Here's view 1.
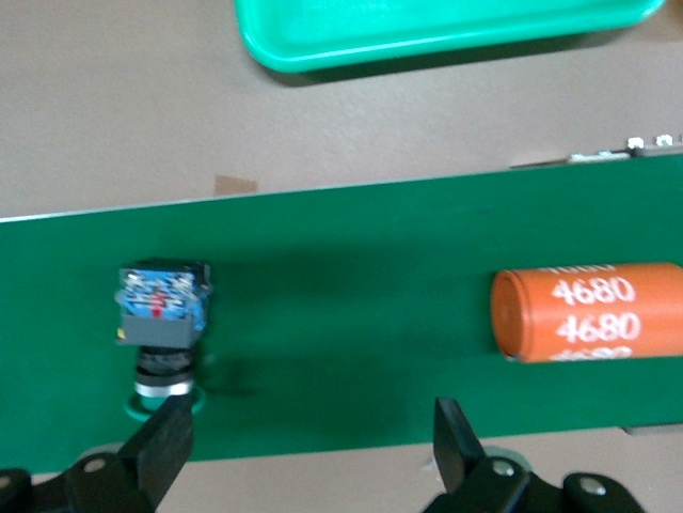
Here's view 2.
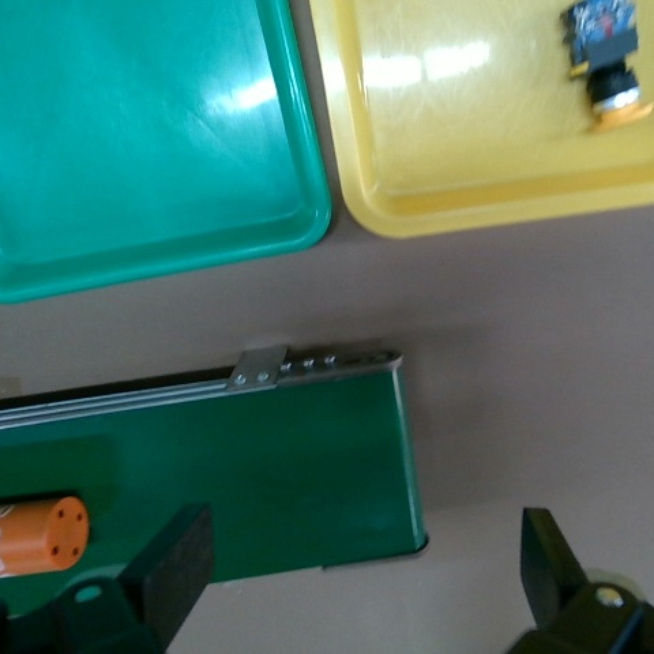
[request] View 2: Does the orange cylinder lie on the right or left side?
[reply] Left.
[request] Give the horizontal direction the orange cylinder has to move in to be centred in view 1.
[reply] Left.
